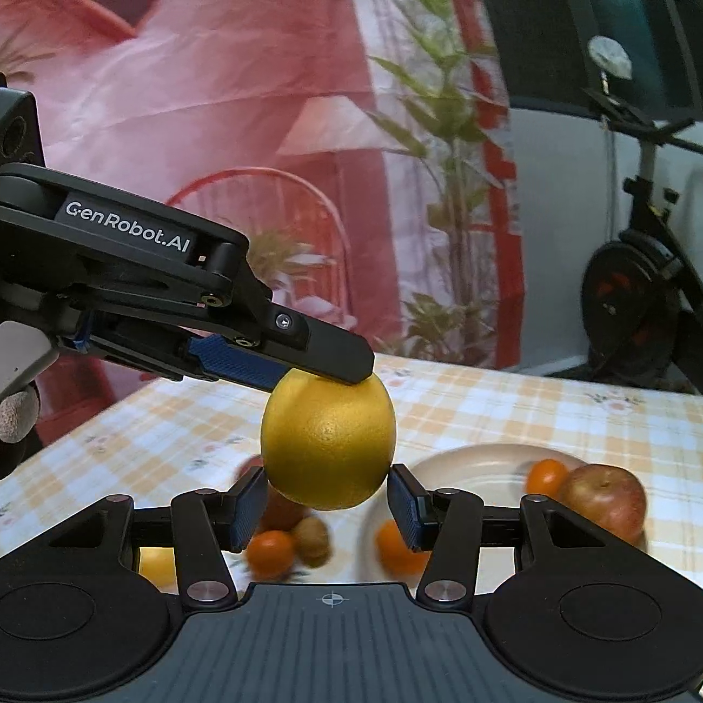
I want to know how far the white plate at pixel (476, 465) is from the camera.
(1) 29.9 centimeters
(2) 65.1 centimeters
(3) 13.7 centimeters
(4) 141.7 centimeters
(1) 29.9 centimeters
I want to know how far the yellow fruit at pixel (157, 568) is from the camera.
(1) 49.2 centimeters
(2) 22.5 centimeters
(2) 22.5 centimeters
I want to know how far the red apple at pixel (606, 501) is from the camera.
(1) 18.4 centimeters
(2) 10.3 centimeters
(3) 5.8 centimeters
(1) 18.4 centimeters
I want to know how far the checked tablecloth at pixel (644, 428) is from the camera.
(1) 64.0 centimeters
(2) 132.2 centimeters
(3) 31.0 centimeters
(3) 31.0 centimeters
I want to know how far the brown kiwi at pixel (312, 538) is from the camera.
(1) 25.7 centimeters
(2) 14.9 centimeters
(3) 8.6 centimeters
(1) 25.7 centimeters
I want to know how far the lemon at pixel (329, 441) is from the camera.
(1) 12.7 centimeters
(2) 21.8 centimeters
(1) 12.7 centimeters
